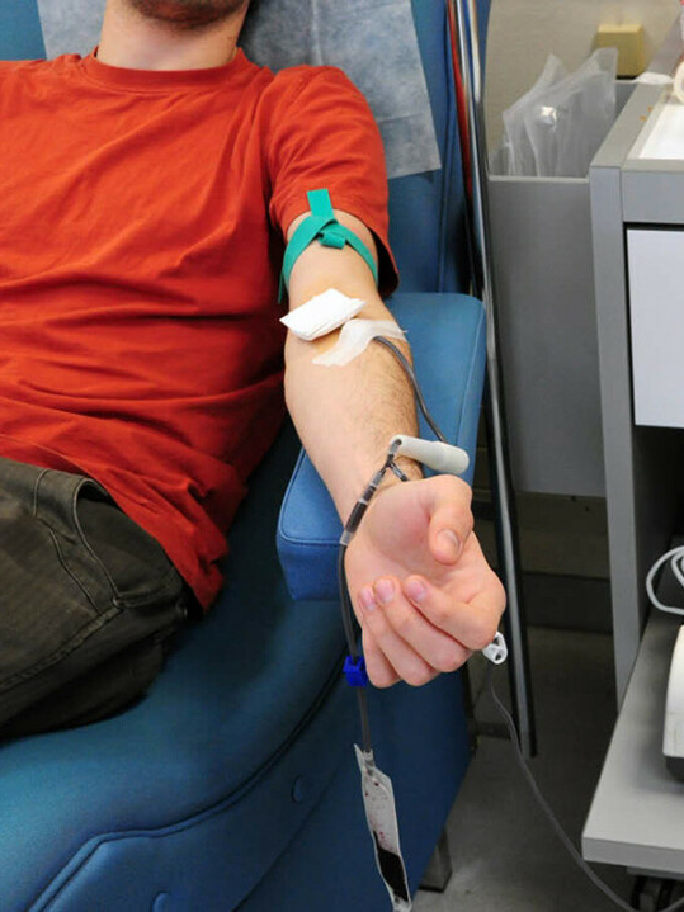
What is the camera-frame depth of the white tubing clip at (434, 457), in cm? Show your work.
Edges: (390, 443), (469, 467)
Physical size across the line of sight ~ 6.4 cm
Apparent size = sqrt((469 - 390)**2 + (467 - 443)**2) = 83 px
Focal length ~ 1380 px
Distance from the camera = focal length * physical size / apparent size = 1380 * 6.4 / 83 = 106.4 cm
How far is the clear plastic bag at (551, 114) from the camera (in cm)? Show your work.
Edges: (555, 56), (555, 178)
Physical size across the line of sight ~ 14.7 cm
Apparent size = 178 - 56 = 122 px
Distance from the camera = focal length * physical size / apparent size = 1380 * 14.7 / 122 = 166.3 cm
